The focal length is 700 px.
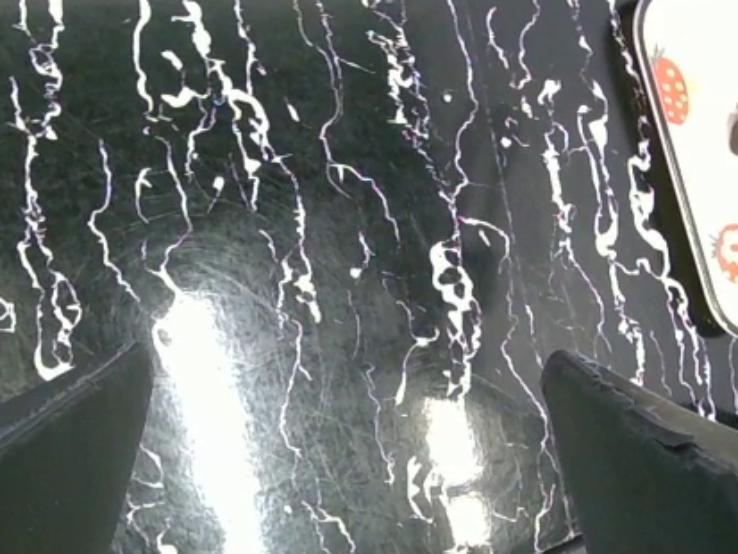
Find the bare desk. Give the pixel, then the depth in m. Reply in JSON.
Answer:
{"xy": [229, 106], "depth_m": 0.371}

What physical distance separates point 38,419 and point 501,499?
0.37 m

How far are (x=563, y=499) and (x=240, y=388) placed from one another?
226 mm

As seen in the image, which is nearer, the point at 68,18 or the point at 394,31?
the point at 68,18

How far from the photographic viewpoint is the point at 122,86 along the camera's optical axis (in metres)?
0.35

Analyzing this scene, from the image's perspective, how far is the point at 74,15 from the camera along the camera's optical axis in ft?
1.11

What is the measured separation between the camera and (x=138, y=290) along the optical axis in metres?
0.34

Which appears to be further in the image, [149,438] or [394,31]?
[394,31]

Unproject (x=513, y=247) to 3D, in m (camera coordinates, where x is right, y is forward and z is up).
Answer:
(0.092, 0.444, 0.019)

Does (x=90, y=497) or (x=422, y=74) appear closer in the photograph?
(x=90, y=497)

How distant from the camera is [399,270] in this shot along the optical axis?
408 mm

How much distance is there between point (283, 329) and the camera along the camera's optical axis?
0.38 m

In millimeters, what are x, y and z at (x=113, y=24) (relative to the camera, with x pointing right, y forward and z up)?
(-129, 348, 128)

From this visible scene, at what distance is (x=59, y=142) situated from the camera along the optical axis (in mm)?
333

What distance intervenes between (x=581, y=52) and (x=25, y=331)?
390 millimetres

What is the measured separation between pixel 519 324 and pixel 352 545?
6.60 inches

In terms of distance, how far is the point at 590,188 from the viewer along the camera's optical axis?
47.6cm

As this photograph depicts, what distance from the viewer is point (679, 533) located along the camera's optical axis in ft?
0.29
